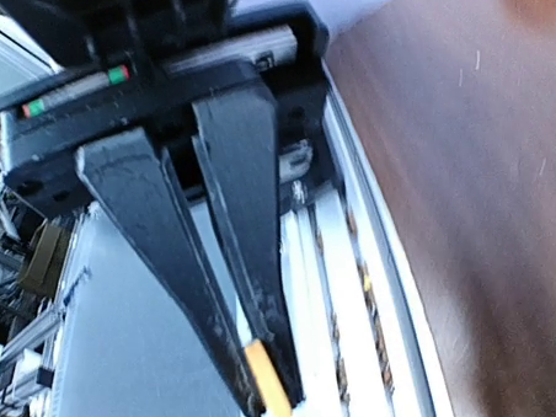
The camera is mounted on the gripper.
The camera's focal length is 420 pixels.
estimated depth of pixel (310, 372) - 10 inches
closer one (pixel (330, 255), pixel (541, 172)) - Pixel (541, 172)
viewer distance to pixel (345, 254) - 12 inches
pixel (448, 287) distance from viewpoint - 9 inches
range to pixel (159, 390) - 13 inches
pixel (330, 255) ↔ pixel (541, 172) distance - 6 inches
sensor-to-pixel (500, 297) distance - 8 inches
